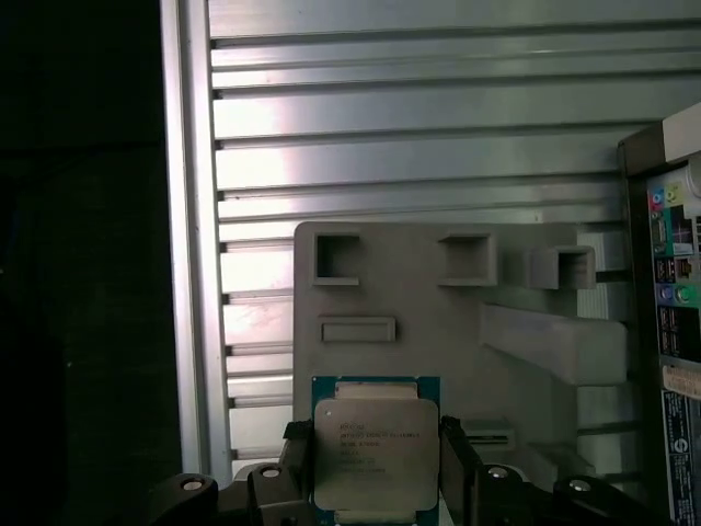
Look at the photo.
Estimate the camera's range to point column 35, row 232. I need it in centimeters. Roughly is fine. 116 centimeters
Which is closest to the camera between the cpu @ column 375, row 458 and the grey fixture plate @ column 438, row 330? the cpu
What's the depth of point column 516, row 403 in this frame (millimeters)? 331 millimeters
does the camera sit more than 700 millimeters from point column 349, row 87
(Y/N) N
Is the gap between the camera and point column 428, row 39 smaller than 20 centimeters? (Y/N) N
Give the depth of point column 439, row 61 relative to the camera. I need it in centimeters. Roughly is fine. 34 centimeters
